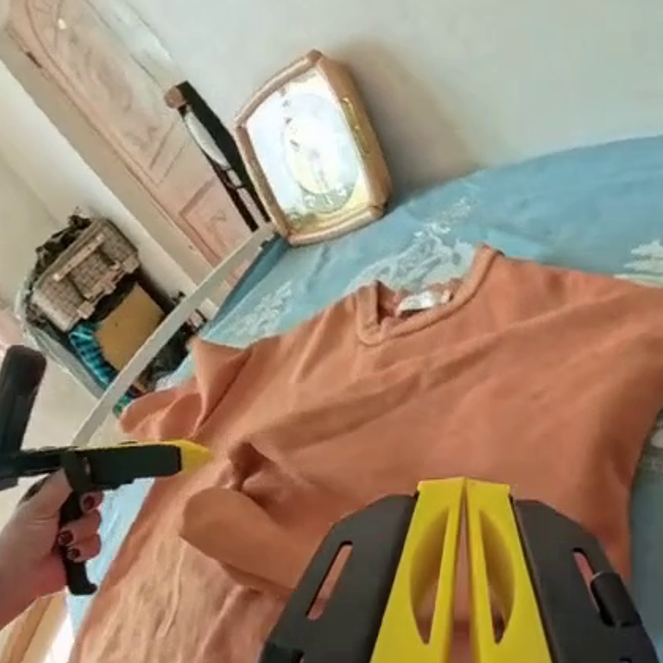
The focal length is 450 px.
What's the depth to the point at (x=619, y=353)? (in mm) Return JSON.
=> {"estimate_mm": 238}
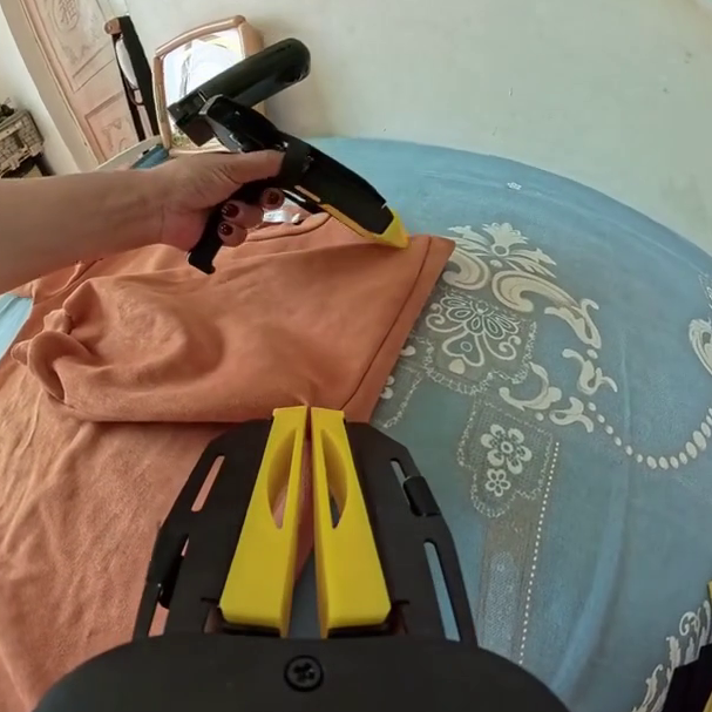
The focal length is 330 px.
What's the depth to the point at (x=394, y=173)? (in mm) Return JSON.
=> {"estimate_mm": 527}
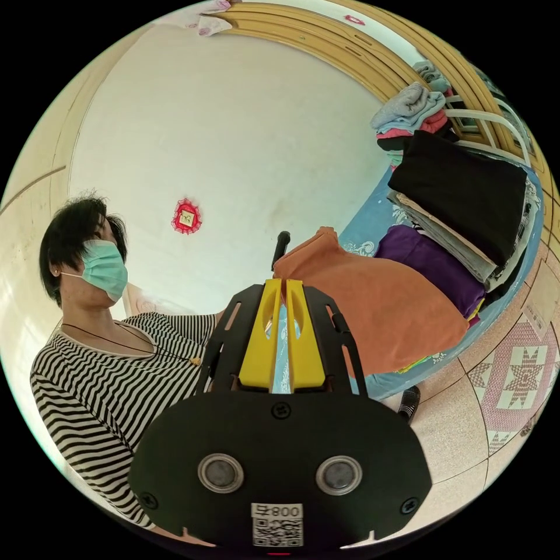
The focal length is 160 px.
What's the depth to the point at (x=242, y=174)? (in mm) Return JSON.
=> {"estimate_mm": 875}
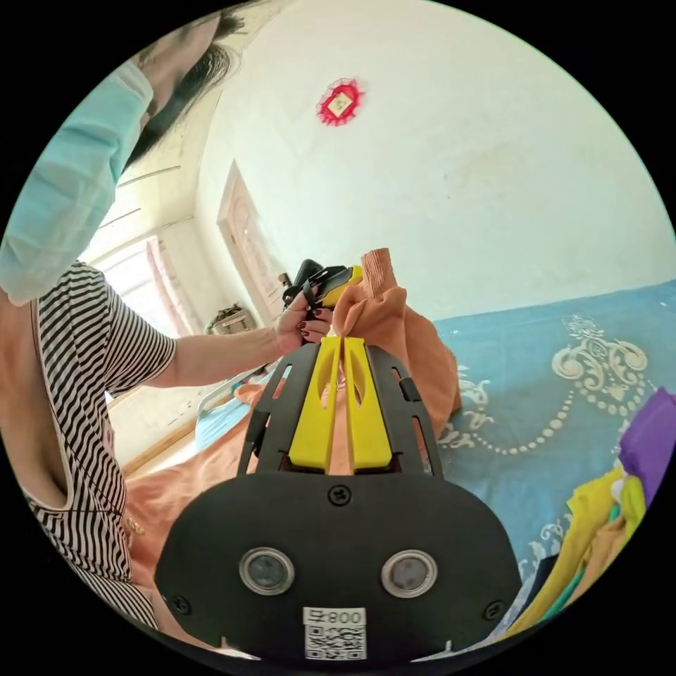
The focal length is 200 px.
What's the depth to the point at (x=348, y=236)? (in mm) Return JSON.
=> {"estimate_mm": 850}
